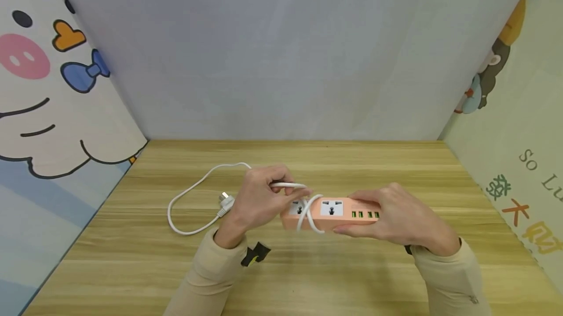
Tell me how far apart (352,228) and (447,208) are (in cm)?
39.5

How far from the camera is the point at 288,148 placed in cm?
74.1

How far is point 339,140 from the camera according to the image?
2.506 feet

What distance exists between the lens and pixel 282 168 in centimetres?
32.5

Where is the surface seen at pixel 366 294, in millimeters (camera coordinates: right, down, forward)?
(153, 283, 421)

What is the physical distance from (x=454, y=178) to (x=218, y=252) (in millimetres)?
662

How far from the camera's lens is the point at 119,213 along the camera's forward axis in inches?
22.69

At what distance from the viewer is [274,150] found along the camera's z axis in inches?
28.89

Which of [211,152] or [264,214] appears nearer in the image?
[264,214]

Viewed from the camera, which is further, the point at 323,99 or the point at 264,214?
the point at 323,99

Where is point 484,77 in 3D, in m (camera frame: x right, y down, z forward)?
(0.526, -0.238, 0.593)

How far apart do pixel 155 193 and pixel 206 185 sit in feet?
0.470

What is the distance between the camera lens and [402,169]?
2.175 feet

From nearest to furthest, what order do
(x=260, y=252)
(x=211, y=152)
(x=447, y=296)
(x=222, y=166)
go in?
1. (x=447, y=296)
2. (x=260, y=252)
3. (x=222, y=166)
4. (x=211, y=152)

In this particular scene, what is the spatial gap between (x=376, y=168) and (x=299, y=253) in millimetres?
357

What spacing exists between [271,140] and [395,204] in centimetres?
53.4

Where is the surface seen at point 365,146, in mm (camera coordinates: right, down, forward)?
(265, -47, 743)

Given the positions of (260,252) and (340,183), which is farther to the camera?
(340,183)

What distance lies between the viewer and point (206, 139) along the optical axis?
2.544 feet

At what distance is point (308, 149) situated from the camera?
737 millimetres

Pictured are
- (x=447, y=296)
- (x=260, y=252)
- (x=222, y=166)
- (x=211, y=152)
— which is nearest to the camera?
(x=447, y=296)

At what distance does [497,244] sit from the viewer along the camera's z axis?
0.495 m

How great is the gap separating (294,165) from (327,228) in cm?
35.5
